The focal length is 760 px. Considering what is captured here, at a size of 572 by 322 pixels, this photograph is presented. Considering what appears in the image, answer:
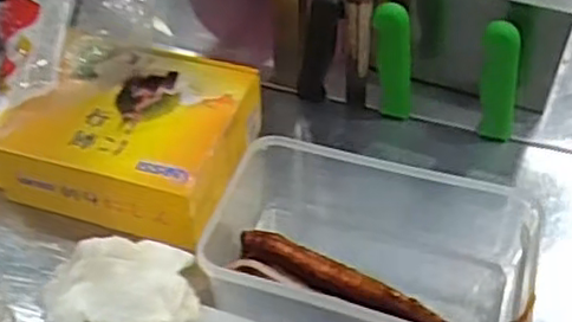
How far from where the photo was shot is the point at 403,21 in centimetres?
75.5

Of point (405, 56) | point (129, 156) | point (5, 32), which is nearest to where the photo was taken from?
point (129, 156)

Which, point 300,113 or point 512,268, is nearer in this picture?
point 512,268

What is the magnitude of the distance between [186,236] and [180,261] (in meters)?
0.043

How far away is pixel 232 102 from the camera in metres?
0.717

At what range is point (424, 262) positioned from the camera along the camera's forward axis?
708 mm

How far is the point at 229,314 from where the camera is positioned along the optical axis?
616 millimetres

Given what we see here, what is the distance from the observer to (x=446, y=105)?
0.819m

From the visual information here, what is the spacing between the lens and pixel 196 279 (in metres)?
0.648

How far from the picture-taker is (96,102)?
2.311 ft

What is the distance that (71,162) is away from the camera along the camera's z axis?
0.663 m

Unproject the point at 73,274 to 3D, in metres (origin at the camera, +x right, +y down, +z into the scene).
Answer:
(-0.170, 0.091, 0.595)

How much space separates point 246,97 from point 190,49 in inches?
7.22

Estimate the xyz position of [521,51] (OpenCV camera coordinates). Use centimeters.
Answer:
(22.6, -10.6, 76.9)

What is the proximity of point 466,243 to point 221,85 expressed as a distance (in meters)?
0.266

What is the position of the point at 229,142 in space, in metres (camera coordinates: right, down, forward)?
(-0.054, -0.018, 0.732)

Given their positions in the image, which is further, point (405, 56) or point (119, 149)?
point (405, 56)

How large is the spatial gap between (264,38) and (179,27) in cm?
10.4

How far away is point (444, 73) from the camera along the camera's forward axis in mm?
841

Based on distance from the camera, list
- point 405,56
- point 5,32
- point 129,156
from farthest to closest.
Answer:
point 405,56 > point 5,32 > point 129,156

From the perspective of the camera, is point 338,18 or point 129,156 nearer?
point 129,156

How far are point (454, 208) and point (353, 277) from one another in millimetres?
126

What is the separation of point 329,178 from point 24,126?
0.284 m
